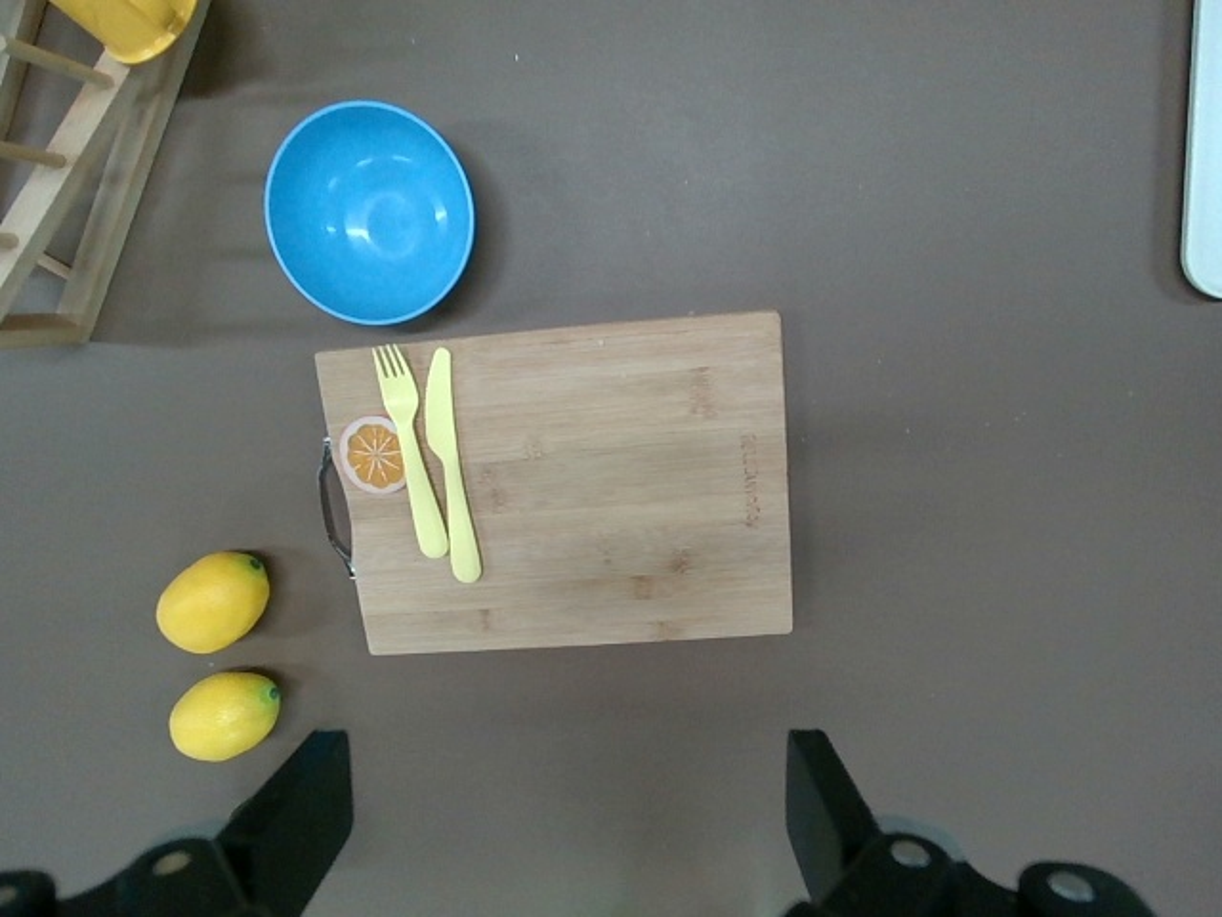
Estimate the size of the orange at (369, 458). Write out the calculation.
Real size ≈ 5.6 cm
Edges: (362, 419), (377, 494)
Apparent size = √((377 - 362)² + (494 - 419)²) = 76 px
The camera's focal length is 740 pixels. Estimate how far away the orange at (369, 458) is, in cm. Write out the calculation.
Depth = focal length · real size / apparent size = 740 · 5.6 / 76 = 54.5 cm
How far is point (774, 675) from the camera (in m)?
0.577
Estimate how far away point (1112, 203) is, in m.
0.485
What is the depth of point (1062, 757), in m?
0.576
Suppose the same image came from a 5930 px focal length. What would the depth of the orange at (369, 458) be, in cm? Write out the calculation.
Depth = focal length · real size / apparent size = 5930 · 5.6 / 76 = 436.9 cm
